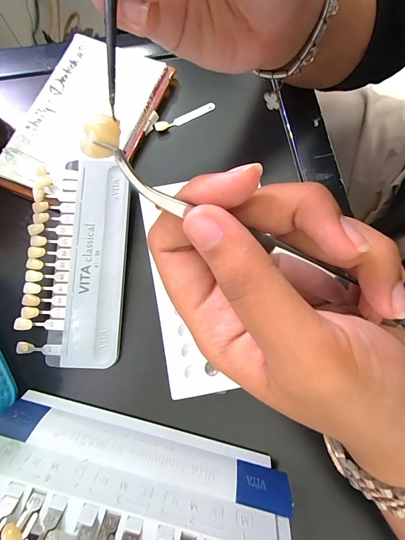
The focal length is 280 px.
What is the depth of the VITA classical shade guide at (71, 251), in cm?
19.5
